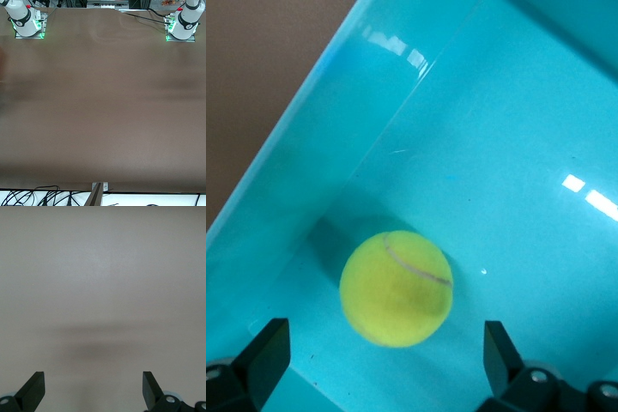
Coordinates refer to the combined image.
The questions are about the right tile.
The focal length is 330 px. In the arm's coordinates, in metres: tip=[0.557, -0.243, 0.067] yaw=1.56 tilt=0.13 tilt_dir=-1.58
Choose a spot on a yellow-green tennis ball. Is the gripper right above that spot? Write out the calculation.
Yellow-green tennis ball: pixel (397, 288)
Spot straight below the gripper: (398, 306)
Error right in the image ≈ -0.001 m
Error up in the image ≈ 0.010 m
Image right, in the arm's axes = (cos(yaw), sin(yaw)) = (cos(1.56), sin(1.56)) = (0.011, 1.000)
Image up, in the arm's axes = (-sin(yaw), cos(yaw)) = (-1.000, 0.011)
Move = error right × image right + error up × image up = -0.001 × (0.011, 1.000) + 0.010 × (-1.000, 0.011) = (-0.010, -0.001) m
Target = tip + move = (0.557, -0.243) + (-0.010, -0.001) = (0.547, -0.244) m
Length of the move = √((-0.010)² + (-0.001)²) = 0.010 m
Lined up (within 0.02 m)? 0.010 < 0.02, so yes
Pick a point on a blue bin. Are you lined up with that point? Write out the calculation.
Blue bin: pixel (299, 184)
Spot straight below the gripper: (398, 306)
Error right in the image ≈ -0.048 m
Error up in the image ≈ 0.070 m
Image right, in the arm's axes = (cos(yaw), sin(yaw)) = (cos(1.56), sin(1.56)) = (0.011, 1.000)
Image up, in the arm's axes = (-sin(yaw), cos(yaw)) = (-1.000, 0.011)
Move = error right × image right + error up × image up = -0.048 × (0.011, 1.000) + 0.070 × (-1.000, 0.011) = (-0.071, -0.047) m
Target = tip + move = (0.557, -0.243) + (-0.071, -0.047) = (0.486, -0.290) m
Length of the move = √((-0.071)² + (-0.047)²) = 0.085 m
Lined up (within 0.02 m)? 0.085 ≥ 0.02, so no
